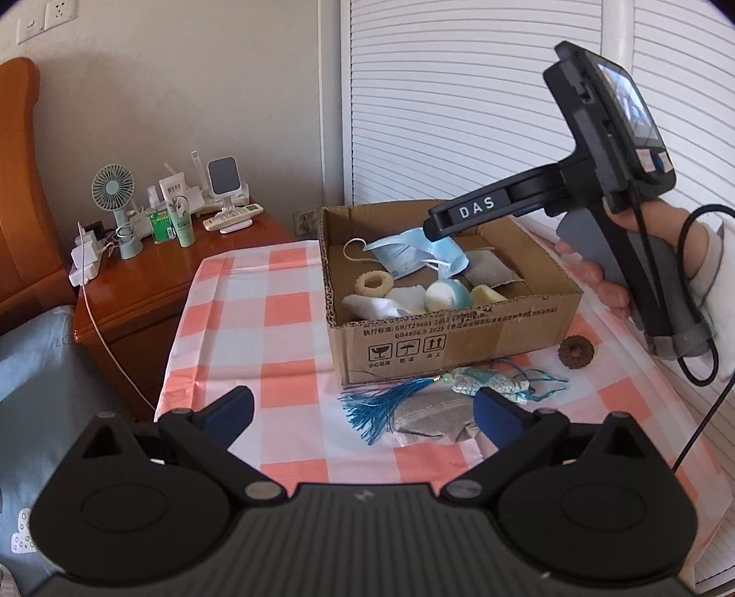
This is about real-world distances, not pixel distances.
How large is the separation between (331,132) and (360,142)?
11.5cm

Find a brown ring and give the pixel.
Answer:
[575, 352]

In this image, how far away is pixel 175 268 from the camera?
0.59m

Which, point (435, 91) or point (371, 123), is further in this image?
point (371, 123)

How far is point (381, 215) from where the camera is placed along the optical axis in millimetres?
475

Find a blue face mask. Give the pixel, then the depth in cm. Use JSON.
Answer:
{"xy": [414, 253], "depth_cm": 42.7}

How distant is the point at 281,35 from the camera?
70.6 cm

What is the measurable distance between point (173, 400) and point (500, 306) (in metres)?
0.32

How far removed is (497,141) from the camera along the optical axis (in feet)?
1.85

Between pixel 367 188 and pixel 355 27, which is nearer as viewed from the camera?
pixel 355 27

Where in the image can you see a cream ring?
(373, 284)

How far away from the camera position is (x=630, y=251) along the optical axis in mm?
153

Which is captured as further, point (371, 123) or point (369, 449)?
point (371, 123)

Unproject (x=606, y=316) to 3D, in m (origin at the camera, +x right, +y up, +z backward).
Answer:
(0.329, -0.010, -0.377)

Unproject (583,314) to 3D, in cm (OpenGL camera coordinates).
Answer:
(28.8, -0.7, -38.1)

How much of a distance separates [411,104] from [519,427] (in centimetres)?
80.3

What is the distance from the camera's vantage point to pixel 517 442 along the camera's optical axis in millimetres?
75

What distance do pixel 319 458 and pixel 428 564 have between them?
0.787ft

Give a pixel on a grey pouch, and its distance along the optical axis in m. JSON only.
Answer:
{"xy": [432, 420], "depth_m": 0.261}

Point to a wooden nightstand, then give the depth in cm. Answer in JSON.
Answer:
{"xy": [152, 276], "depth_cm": 57.1}

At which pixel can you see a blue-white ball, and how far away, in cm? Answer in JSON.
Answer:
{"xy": [448, 294], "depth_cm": 32.7}

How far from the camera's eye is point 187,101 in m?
0.68

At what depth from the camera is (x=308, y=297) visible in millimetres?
424
